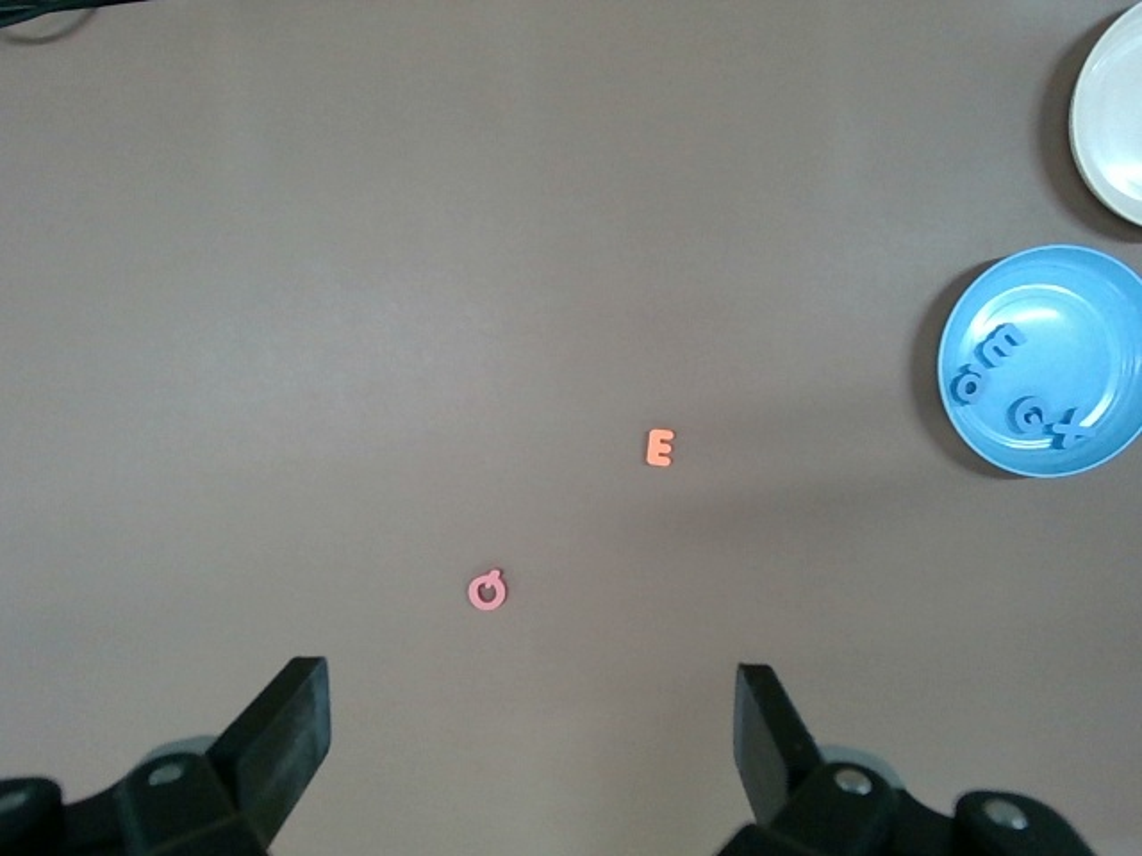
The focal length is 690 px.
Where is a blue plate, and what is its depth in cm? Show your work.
Position in the image: (1041, 346)
Opposite edges: (1040, 248), (1040, 477)
Size in the image = 477 - 248 = 229 px
Actual size ≈ 19.5 cm
Distance from the camera = focal length * actual size / size in the image = 690 * 19.5 / 229 = 58.8 cm
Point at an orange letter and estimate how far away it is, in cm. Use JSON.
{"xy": [661, 437], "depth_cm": 61.0}
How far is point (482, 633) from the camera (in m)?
0.63
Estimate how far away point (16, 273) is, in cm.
60.4
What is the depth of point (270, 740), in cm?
12.3
